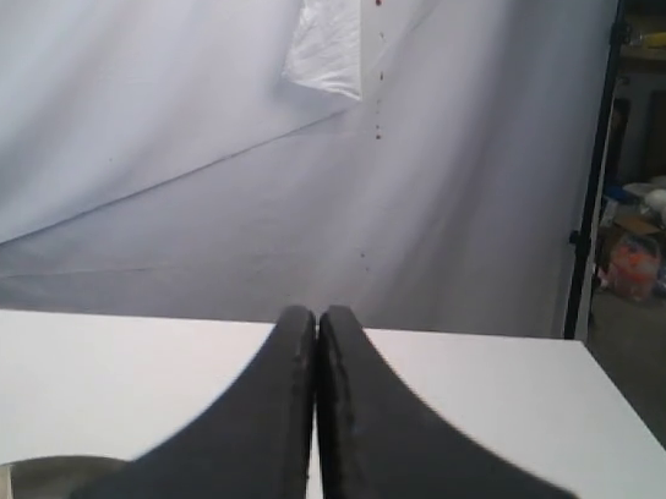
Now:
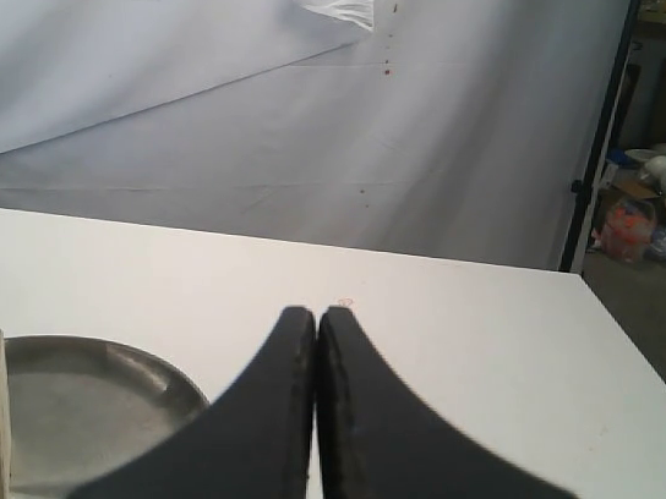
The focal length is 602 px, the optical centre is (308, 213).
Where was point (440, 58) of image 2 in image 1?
[428, 121]
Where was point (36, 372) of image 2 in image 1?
[43, 495]
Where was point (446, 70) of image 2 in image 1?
[435, 133]
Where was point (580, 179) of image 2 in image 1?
[578, 229]
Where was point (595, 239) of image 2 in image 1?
[602, 279]
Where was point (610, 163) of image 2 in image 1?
[609, 200]
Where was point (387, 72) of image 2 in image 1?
[378, 137]
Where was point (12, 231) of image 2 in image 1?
[17, 336]
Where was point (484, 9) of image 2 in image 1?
[467, 73]
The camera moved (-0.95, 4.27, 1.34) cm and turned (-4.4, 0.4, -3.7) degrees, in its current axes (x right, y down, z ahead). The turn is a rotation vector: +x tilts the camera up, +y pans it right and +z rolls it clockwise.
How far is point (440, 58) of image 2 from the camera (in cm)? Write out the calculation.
Same point in image 1: (428, 121)
Lens distortion: small
With the camera's turn undone = (428, 121) rotated by (4.4, -0.4, 3.7) degrees = (433, 81)
Parallax in y = 81 - 58 = 23 px
Pixels from centre = 81 - 213 = -132 px
Depth = (focal length * move down - pixels from centre * move ahead) / parallax = (602 * 4.27 - (-132) * 1.34) / 23 = (2570.54 - (-176.88)) / 23 = 2747.42 / 23 = 119.5 cm
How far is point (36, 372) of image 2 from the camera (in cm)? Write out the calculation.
Same point in image 1: (43, 495)
Lens distortion: small
With the camera's turn undone = (43, 495) rotated by (4.4, -0.4, 3.7) degrees = (31, 424)
Parallax in y = 424 - 372 = 52 px
Pixels from centre = 424 - 213 = 211 px
Depth = (focal length * move down - pixels from centre * move ahead) / parallax = (602 * 4.27 - 211 * 1.34) / 52 = (2570.54 - 282.74) / 52 = 2287.8 / 52 = 44.0 cm
